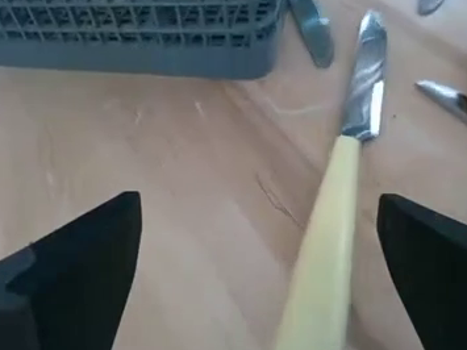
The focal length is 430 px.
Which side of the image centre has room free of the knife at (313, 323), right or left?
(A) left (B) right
A
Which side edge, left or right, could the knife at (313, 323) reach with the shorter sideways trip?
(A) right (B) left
A
